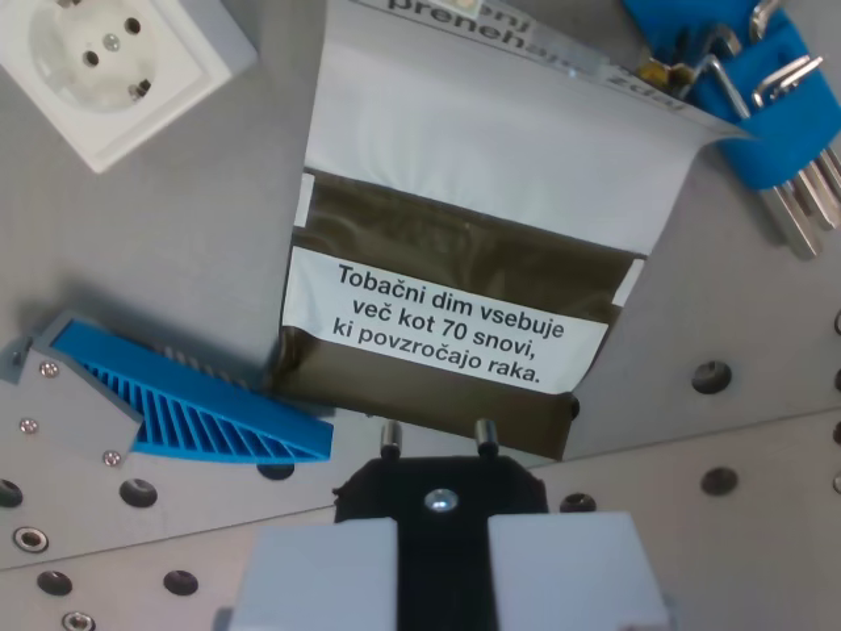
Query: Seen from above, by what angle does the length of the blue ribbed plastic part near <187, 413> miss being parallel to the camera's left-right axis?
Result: approximately 27 degrees
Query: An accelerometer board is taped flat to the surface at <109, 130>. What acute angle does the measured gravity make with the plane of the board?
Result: approximately 89 degrees
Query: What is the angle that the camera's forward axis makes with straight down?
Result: approximately 26 degrees
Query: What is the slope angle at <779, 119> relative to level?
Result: approximately 11 degrees
